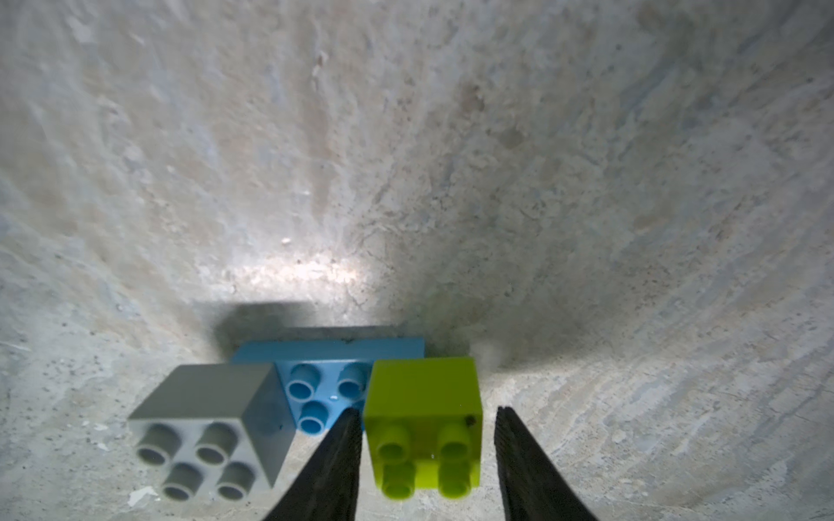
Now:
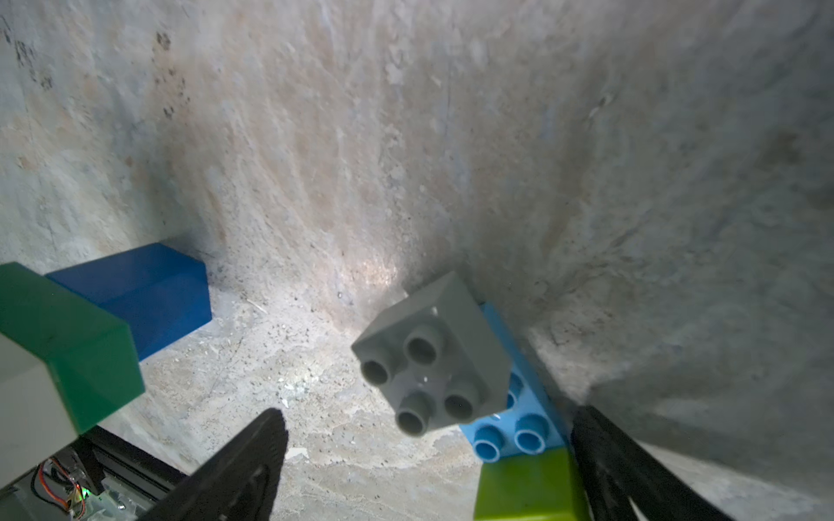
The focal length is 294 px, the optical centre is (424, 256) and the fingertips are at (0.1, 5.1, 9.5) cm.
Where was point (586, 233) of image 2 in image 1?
[348, 194]
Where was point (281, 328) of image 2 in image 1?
[60, 364]
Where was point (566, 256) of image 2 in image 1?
[338, 219]
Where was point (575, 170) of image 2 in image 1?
[317, 132]
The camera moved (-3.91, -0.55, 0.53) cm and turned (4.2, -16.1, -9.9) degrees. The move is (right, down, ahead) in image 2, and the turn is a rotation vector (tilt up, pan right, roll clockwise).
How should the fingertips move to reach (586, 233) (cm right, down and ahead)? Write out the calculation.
Match in image 1: (348, 194)
Lens distortion: small
Without the rotation = (348, 194) rotated by (-4.2, 16.1, 9.9) degrees = (442, 213)
Shift in x = 442 - 586 = -144 px
Pixels from centre = 442 - 424 = 18 px
Depth = (focal length * move right - pixels from centre * move ahead) / shift = (294 * (-3.91) - 18 * 0.53) / (-144) = (-1149.54 - 9.54) / (-144) = -1159.08 / (-144) = 8.0 cm
Right of the camera = (x - centre x) * depth / focal length = (586 - 424) * 8.0 / 294 = 4.4 cm
Down from the camera = (y - centre y) * depth / focal length = (233 - 256) * 8.0 / 294 = -0.6 cm
Offset = (right, down, depth) - fingertips = (4.4, -0.6, 8.0) - (0.1, 5.1, 9.5) = (4.3, -5.7, -1.5) cm
Would closing now pinch that exact spot? no
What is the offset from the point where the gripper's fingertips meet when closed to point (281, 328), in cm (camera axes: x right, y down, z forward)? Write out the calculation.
Match in image 1: (60, 364)
Lens distortion: small
Without the rotation = (60, 364) rotated by (-4.2, 16.1, 9.9) degrees = (203, 315)
Shift in x = 203 - 281 = -78 px
Pixels from centre = 203 - 424 = -221 px
Depth = (focal length * move right - pixels from centre * move ahead) / shift = (294 * (-3.91) - (-221) * 0.53) / (-78) = (-1149.54 - (-117.13)) / (-78) = -1032.41 / (-78) = 13.2 cm
Right of the camera ≈ -6.4 cm
Down from the camera ≈ 3.0 cm
Offset = (right, down, depth) - fingertips = (-6.4, 3.0, 13.2) - (0.1, 5.1, 9.5) = (-6.5, -2.1, 3.7) cm
Would closing now pinch that exact spot? no
